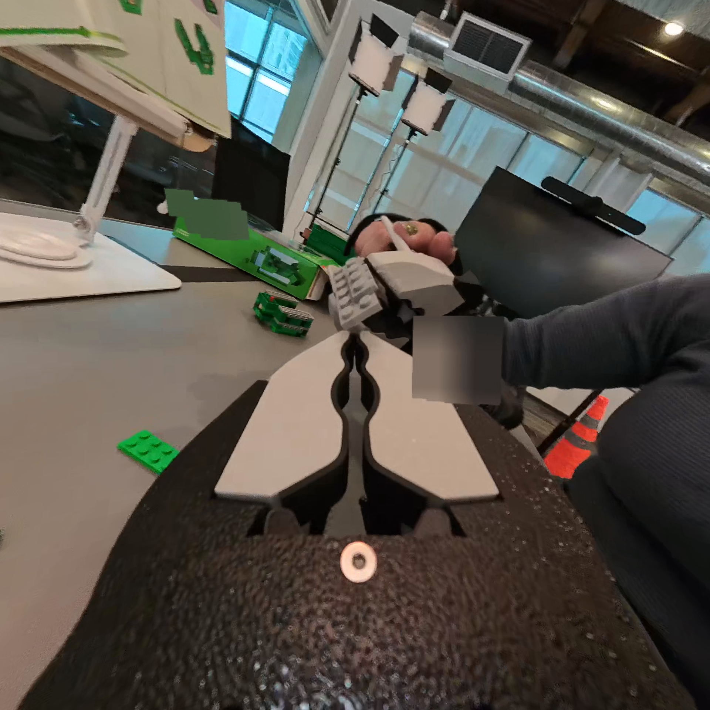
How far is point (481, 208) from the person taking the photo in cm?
272.2

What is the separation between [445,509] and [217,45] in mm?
503

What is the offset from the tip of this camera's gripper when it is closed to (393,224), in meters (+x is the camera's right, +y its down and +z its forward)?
(0.021, -0.062, 0.018)

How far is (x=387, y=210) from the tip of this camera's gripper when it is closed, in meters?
4.640

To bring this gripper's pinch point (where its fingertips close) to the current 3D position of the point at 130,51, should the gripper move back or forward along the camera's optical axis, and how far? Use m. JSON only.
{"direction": "forward", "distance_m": 0.107}

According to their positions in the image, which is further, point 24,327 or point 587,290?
point 587,290

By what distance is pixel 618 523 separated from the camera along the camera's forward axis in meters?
0.288

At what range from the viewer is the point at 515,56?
2736 millimetres

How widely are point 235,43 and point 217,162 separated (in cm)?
470.0

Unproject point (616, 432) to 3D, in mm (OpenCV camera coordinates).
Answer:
(274, 81, 312)

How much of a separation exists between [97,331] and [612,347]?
515 mm

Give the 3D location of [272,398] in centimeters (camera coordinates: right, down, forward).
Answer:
(-2.5, 1.3, 8.9)

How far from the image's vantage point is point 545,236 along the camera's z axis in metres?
2.664

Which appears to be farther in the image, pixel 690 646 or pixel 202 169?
pixel 202 169

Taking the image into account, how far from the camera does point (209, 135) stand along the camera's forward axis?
14.36 inches

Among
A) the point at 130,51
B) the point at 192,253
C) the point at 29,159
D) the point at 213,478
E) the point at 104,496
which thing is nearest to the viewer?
the point at 213,478

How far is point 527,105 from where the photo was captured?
121.31 inches

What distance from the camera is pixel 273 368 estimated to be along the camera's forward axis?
31.2 cm

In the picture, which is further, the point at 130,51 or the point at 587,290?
the point at 587,290

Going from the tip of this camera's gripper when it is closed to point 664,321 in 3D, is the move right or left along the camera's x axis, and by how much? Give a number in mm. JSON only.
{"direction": "right", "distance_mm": 334}

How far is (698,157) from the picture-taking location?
271.4 cm

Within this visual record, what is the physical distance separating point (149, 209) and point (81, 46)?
3497 mm

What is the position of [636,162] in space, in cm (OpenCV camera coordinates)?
(294.0, -200.3, 310.5)

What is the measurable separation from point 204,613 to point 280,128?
16.417 feet

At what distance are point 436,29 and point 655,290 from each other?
408.5 centimetres

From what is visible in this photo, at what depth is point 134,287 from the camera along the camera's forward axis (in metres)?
0.312

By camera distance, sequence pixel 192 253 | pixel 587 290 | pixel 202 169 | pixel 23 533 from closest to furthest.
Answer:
pixel 23 533
pixel 192 253
pixel 587 290
pixel 202 169
